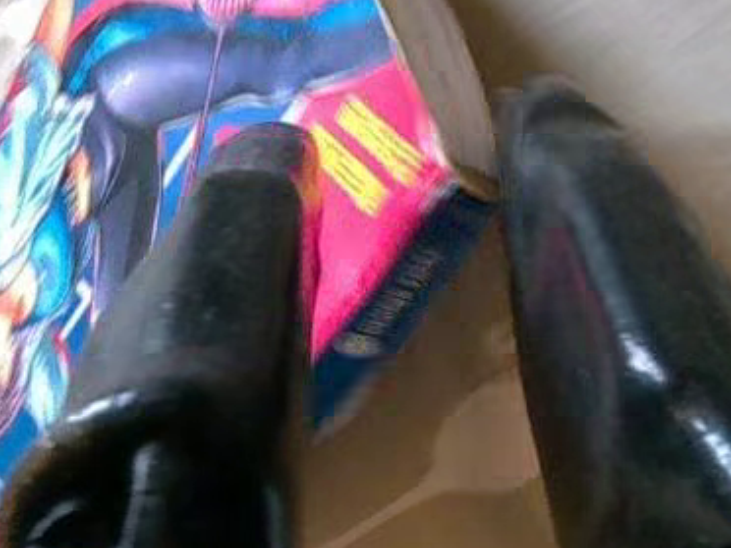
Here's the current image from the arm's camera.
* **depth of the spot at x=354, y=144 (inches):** 5.3
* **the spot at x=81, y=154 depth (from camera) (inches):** 8.1
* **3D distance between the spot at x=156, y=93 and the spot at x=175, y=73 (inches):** 0.3
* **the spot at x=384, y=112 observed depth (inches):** 5.2
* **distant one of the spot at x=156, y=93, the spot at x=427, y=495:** spot at x=156, y=93
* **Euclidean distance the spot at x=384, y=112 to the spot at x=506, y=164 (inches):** 1.5
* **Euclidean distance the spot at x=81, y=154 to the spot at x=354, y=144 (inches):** 4.0
